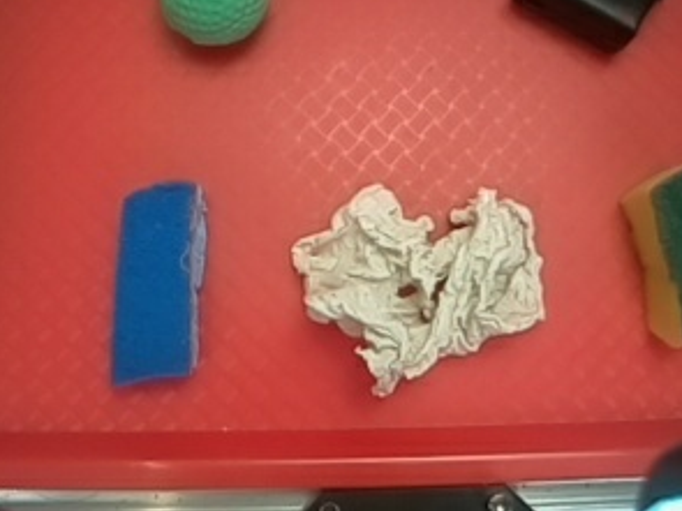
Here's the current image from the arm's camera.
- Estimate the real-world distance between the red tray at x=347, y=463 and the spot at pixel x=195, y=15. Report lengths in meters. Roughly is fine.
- 0.17 meters
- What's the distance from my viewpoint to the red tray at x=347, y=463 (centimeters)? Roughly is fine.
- 27 centimeters
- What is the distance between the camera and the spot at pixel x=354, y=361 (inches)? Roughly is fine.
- 11 inches
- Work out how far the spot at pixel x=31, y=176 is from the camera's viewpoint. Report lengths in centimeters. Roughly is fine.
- 30 centimeters
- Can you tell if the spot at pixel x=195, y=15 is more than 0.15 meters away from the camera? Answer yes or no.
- yes
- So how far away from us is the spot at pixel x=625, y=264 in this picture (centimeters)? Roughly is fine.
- 29 centimeters
